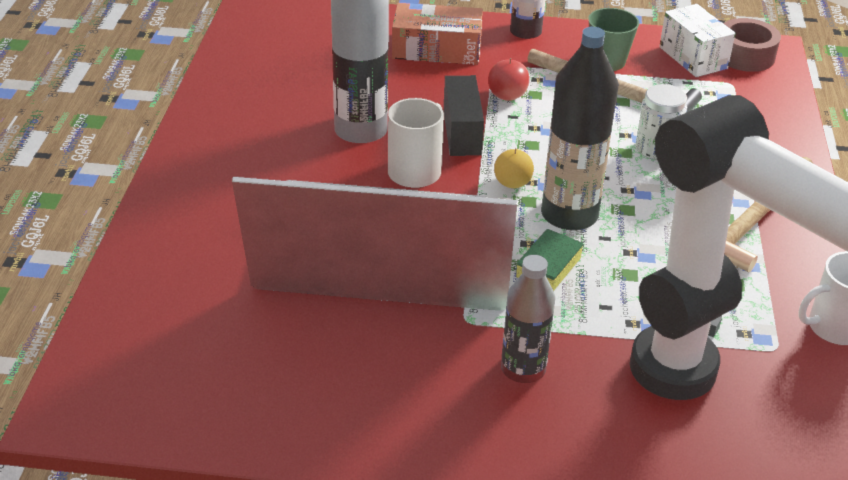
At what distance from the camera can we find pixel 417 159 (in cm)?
183.1

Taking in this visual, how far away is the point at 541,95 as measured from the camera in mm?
2072

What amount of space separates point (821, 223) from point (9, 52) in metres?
3.182

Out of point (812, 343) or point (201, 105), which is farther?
point (201, 105)

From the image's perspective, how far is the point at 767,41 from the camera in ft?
7.157

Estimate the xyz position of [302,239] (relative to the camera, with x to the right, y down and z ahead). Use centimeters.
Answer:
(-15.9, -0.1, 157.5)

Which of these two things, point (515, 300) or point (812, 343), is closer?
point (515, 300)

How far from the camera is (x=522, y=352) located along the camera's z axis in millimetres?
1518

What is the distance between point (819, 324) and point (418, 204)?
57.9 cm

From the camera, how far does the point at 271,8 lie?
2280 millimetres

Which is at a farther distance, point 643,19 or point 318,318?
point 643,19

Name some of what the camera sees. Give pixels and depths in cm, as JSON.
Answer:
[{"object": "cup", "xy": [616, 33], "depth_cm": 207.5}, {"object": "laptop", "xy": [377, 242], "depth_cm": 156.3}]

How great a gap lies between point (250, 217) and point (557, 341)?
440mm

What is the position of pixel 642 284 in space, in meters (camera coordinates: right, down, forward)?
(0.270, 0.055, 1.485)

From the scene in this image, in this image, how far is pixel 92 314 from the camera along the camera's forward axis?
1630 millimetres

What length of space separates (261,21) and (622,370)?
3.435 feet

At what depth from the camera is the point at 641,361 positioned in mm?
1538

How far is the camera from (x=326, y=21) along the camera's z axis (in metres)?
2.248
